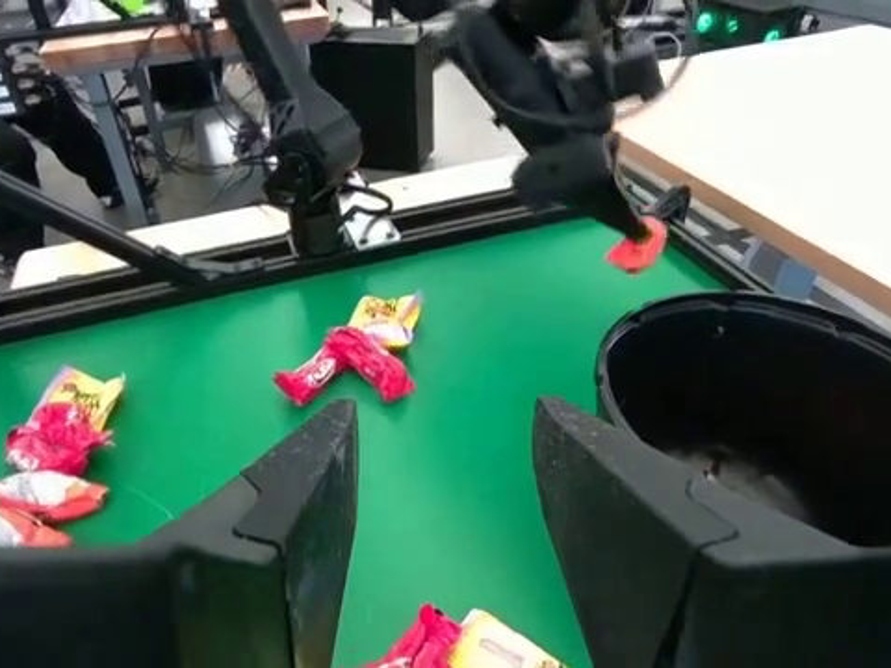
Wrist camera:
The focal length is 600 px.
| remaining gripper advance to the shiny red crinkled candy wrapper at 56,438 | 0.30 m |
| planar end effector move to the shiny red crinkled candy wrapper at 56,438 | left: 0.26 m, then down: 0.18 m |
